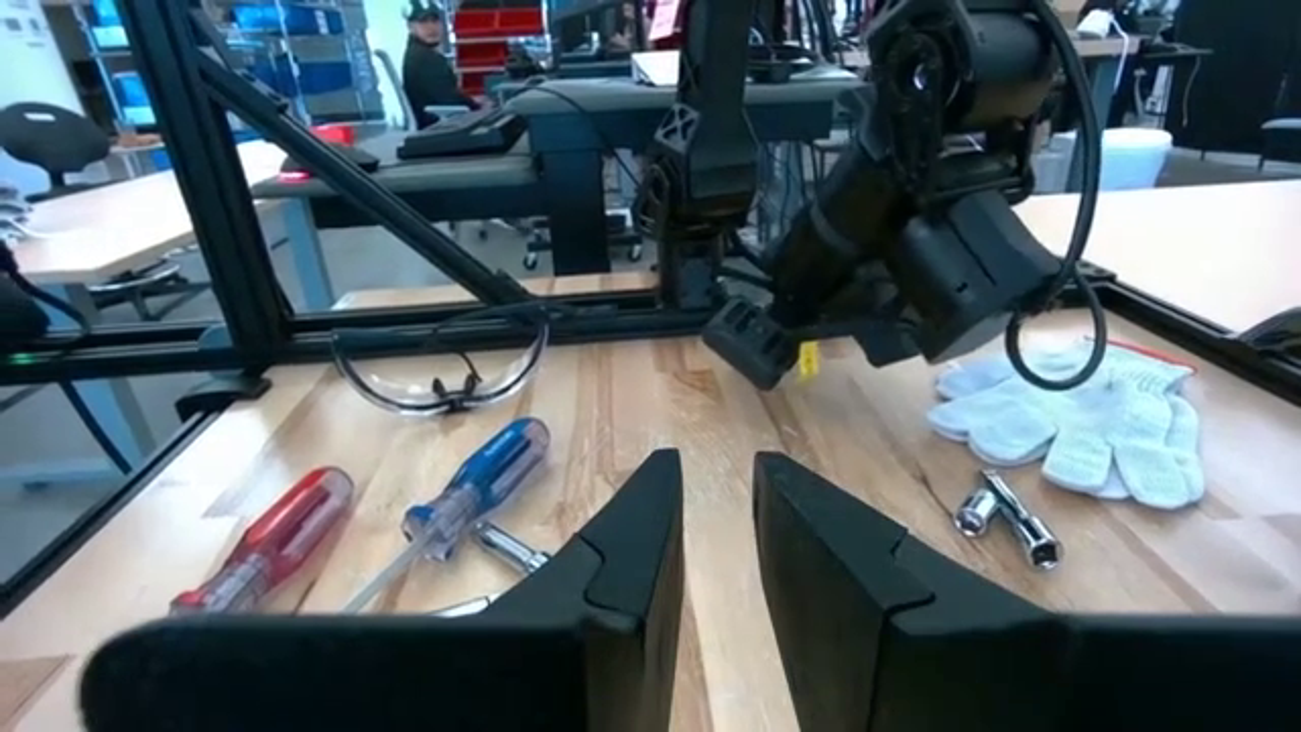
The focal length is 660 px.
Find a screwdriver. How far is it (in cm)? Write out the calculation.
Pixel: (287, 531)
Edges: (245, 530), (289, 575)
Span in the image = √((289 − 245)² + (575 − 530)²) = 63 px
Physical span ≈ 3.0 cm
Depth = focal length × physical span ÷ span in the image = 660 × 3.0 ÷ 63 = 31.4 cm
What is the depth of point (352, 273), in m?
2.916
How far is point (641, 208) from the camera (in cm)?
53.2
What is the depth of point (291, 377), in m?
0.526
